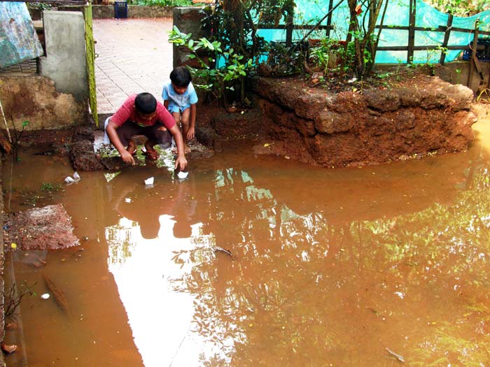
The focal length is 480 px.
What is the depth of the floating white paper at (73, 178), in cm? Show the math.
Edge pixels: (65, 183), (79, 175)
Physical size ≈ 16.2 cm
Apparent size = √((79 − 65)² + (183 − 175)²) = 16 px
Distance = focal length × physical size / apparent size = 480 × 16.2 / 16 = 486.0 cm
